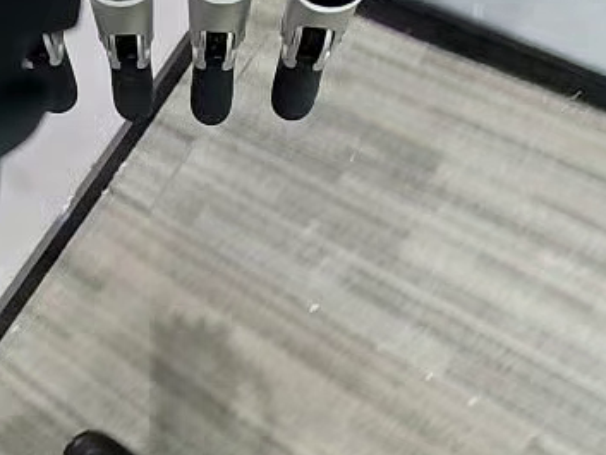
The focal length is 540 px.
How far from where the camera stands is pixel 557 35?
2.205 feet

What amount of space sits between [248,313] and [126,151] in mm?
260

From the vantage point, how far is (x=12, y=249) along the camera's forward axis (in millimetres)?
534

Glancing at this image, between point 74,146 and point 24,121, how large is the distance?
1.792 feet

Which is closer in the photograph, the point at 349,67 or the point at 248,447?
the point at 248,447

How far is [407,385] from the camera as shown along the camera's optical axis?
617 millimetres

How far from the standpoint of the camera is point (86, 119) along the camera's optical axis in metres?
0.550

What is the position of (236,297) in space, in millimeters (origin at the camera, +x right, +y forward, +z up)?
(-78, 631, -82)

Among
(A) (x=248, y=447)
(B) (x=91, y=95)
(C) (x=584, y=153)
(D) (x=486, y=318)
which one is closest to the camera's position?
(B) (x=91, y=95)

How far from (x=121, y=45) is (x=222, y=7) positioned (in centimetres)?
3.2

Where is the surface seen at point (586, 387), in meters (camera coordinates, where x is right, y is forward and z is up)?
(0.278, 0.631, -0.161)

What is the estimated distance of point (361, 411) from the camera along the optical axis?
60.6 centimetres

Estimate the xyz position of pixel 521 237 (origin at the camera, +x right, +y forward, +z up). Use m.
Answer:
(0.234, 0.672, -0.010)

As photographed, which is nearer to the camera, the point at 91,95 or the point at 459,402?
the point at 91,95

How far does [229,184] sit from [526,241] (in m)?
0.338

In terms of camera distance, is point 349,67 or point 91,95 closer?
point 91,95

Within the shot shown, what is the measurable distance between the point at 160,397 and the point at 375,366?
9.39 inches

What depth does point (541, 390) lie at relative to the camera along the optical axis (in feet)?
2.054

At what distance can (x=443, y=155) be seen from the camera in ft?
2.289

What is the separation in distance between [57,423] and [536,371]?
51.8 centimetres

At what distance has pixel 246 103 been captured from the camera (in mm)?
707

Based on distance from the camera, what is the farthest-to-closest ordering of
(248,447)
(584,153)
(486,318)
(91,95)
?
(584,153) → (486,318) → (248,447) → (91,95)

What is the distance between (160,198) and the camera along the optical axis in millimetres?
662
